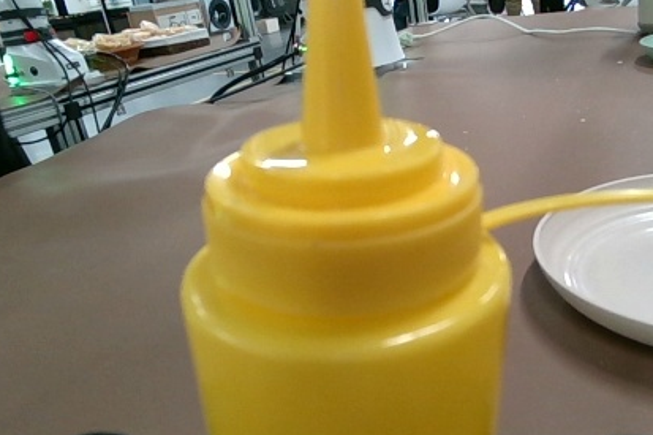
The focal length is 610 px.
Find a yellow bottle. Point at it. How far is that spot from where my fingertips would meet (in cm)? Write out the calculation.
Where the fingertips would meet: pixel (376, 412), depth ≈ 16.4 cm
Yellow bottle: pixel (347, 288), depth ≈ 7.8 cm
Ahead = object depth − fingertip depth = 7.8 − 16.4 = -8.6 cm
Right of the fingertips ≈ 0.2 cm
Down from the fingertips ≈ -4.7 cm
Straight-line distance = √(ahead² + right² + down²) = √((-8.6)² + 0.2² + (-4.7)²) = 9.8 cm
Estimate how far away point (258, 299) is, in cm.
8.0
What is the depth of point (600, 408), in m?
0.26
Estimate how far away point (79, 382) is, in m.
0.33
